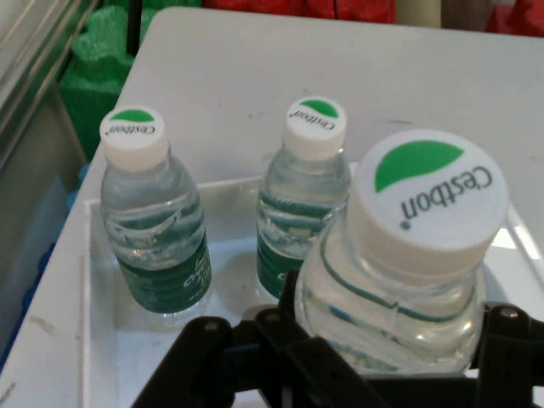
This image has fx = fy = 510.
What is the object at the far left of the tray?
It is a clear plastic water bottle with a white cap and a green label.
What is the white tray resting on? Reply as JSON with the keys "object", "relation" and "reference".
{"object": "white tray", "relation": "on", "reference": "white table"}
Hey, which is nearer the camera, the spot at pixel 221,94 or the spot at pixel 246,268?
The spot at pixel 246,268
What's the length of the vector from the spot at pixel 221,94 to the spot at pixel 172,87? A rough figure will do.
0.05 meters
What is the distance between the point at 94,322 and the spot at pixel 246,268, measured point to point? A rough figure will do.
0.13 meters
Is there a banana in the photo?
No, there isn't.
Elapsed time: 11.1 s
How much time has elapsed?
The elapsed time is 11.1 s.
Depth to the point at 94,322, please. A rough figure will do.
0.33 meters
